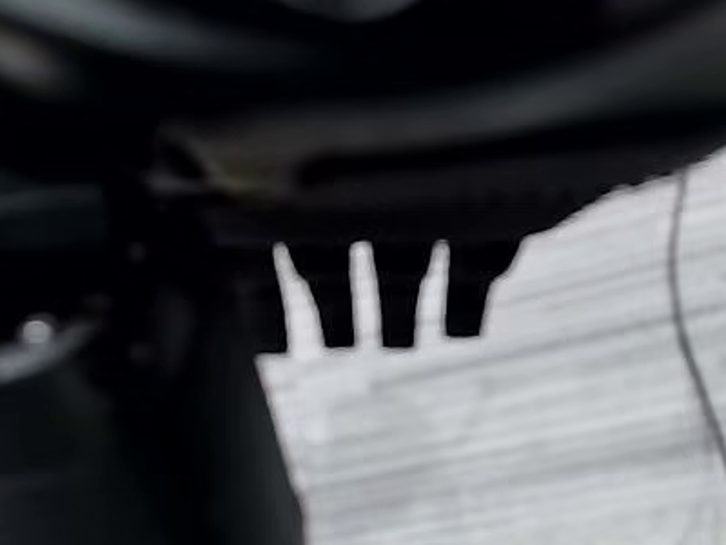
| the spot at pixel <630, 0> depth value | 4.8 cm |
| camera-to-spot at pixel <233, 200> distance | 6.7 cm |
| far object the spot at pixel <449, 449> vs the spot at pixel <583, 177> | the spot at pixel <449, 449> |
